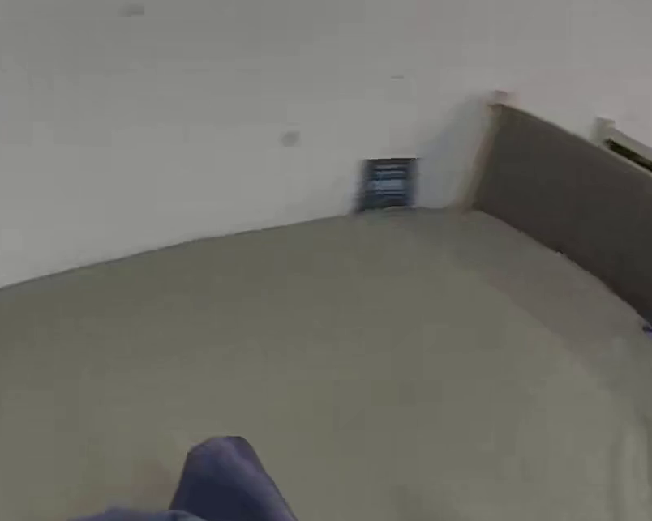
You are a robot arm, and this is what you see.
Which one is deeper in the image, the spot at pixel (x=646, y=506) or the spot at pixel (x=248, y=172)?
the spot at pixel (x=248, y=172)
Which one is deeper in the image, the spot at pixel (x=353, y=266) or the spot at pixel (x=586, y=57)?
the spot at pixel (x=586, y=57)
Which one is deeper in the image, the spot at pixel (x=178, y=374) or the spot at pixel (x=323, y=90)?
the spot at pixel (x=323, y=90)
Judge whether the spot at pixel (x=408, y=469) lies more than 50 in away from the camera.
no
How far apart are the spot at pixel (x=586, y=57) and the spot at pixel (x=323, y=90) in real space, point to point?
44.1 in
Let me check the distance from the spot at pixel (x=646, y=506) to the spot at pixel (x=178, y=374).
27.5 in
